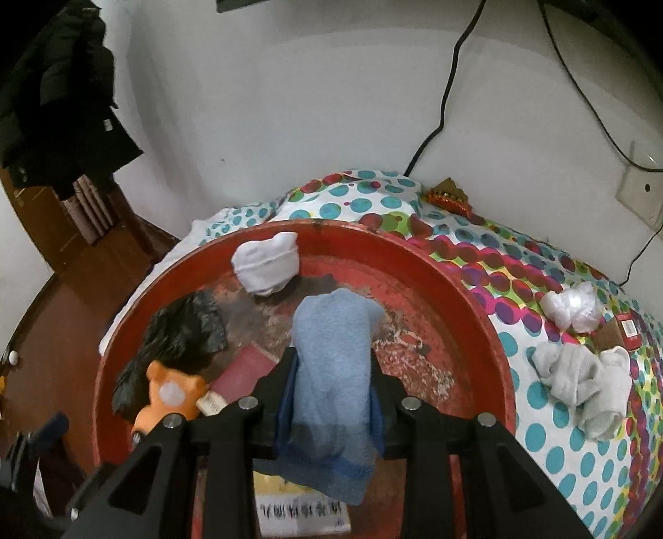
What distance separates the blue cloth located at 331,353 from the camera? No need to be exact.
9 centimeters.

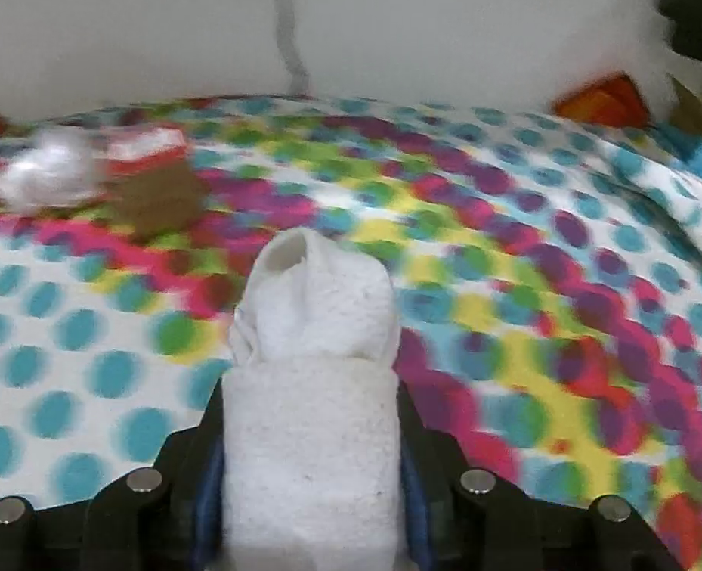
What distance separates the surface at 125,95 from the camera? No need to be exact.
33 centimeters.

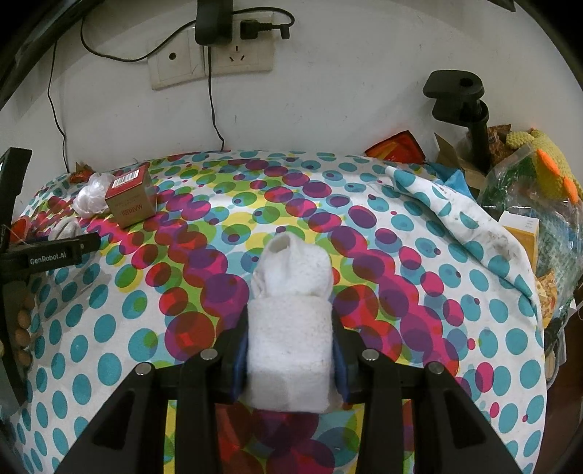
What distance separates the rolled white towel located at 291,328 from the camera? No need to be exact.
9 centimeters.

